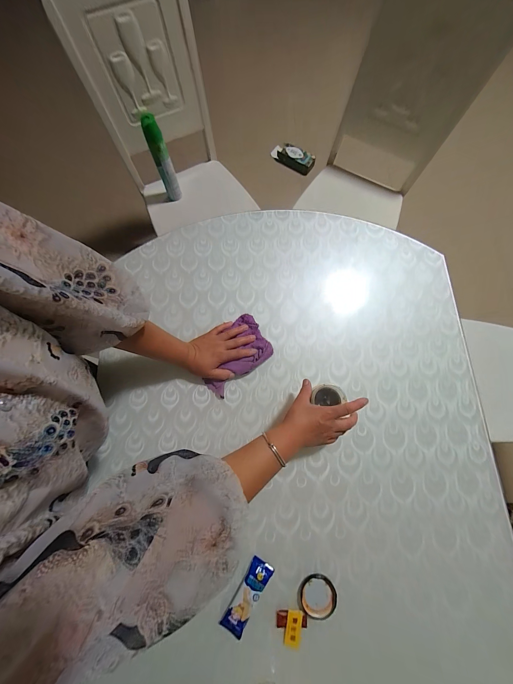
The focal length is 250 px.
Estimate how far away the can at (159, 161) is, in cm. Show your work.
Edges: (144, 112), (177, 201)
Physical span ≈ 35.0 cm
Span in the image = sqrt((177 - 144)^2 + (201 - 112)^2) = 95 px
Distance = focal length * physical span / span in the image = 250 * 35.0 / 95 = 92.1 cm
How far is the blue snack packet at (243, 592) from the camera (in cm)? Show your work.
Edges: (265, 561), (228, 631)
Physical span ≈ 14.5 cm
Span in the image = sqrt((265 - 228)^2 + (631 - 561)^2) = 79 px
Distance = focal length * physical span / span in the image = 250 * 14.5 / 79 = 45.9 cm
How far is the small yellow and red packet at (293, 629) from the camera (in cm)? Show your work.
Edges: (291, 609), (291, 648)
Physical span ≈ 7.0 cm
Span in the image = 648 - 609 = 39 px
Distance = focal length * physical span / span in the image = 250 * 7.0 / 39 = 44.9 cm
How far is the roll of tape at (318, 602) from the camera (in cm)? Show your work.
Edges: (318, 573), (318, 620)
Physical span ≈ 8.7 cm
Span in the image = 620 - 573 = 47 px
Distance = focal length * physical span / span in the image = 250 * 8.7 / 47 = 46.3 cm
